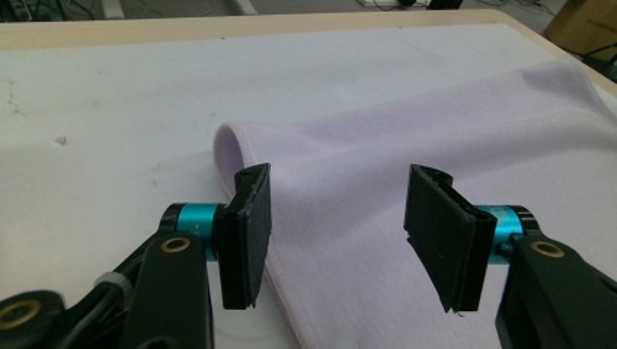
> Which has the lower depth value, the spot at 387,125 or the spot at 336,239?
spot at 336,239
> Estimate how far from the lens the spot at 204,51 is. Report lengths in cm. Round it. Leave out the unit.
25
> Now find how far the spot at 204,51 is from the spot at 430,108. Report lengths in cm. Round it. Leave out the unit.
18
